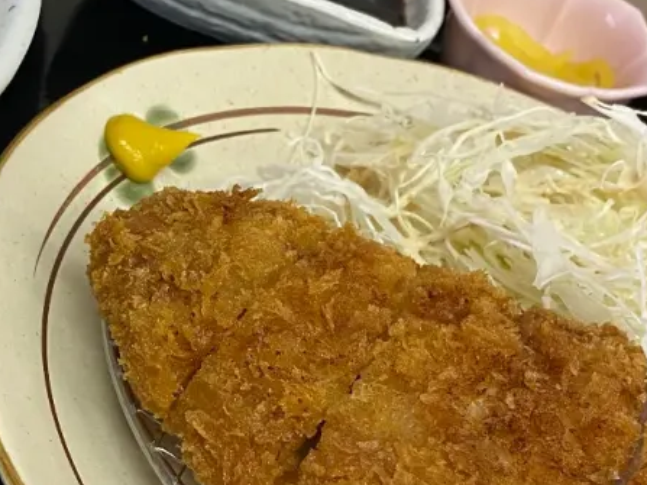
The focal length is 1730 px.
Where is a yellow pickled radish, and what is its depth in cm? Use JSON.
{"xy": [544, 54], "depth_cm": 53.9}
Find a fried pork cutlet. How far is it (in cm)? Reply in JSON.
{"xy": [495, 469], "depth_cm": 36.4}
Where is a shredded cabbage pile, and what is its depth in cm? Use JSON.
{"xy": [581, 245], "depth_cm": 45.2}
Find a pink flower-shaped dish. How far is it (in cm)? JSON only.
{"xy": [549, 26], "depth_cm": 54.7}
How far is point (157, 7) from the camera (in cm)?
48.4
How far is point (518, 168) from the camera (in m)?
0.471
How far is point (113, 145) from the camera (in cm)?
42.4
